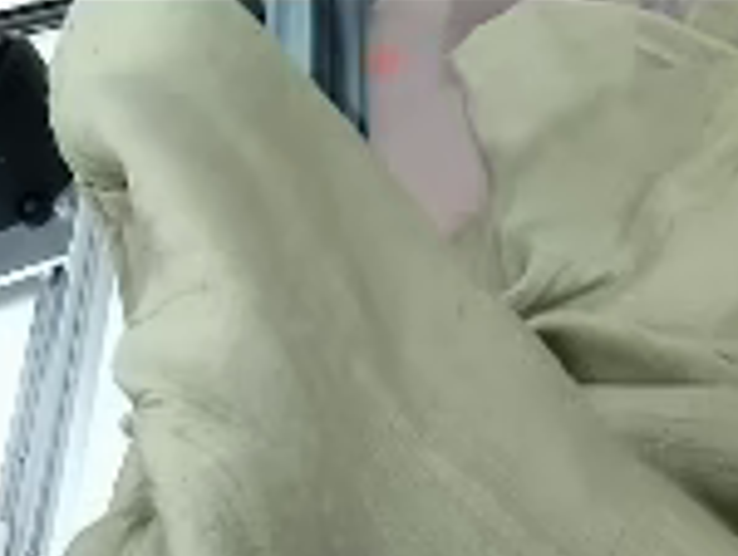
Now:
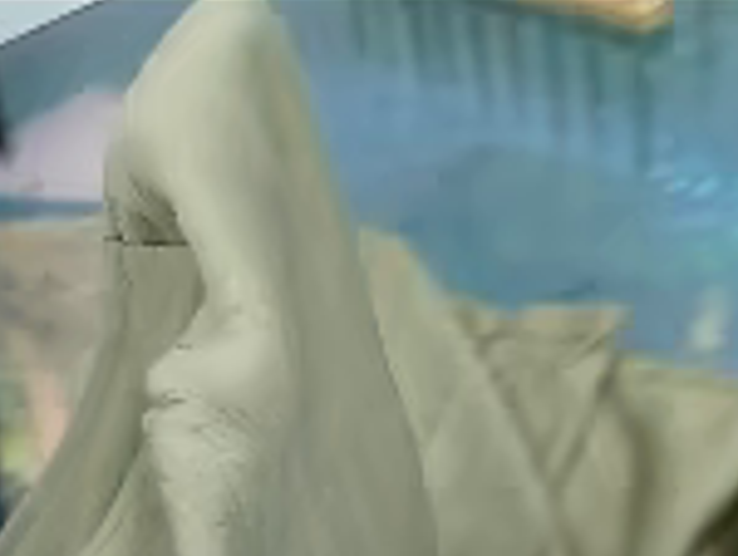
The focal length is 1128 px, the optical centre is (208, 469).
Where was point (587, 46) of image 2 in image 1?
out of view
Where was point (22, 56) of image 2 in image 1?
out of view
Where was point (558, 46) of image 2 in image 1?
out of view
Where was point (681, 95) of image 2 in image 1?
out of view
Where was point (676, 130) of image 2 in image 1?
out of view
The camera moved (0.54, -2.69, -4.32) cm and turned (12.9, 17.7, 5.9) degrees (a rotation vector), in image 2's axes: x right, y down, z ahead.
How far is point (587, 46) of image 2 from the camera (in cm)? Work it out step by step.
In image 1: out of view, so can't triangulate
Depth by eye ≈ 71.2 cm
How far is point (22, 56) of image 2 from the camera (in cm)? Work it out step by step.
In image 1: out of view, so can't triangulate
Depth by eye ≈ 100.4 cm
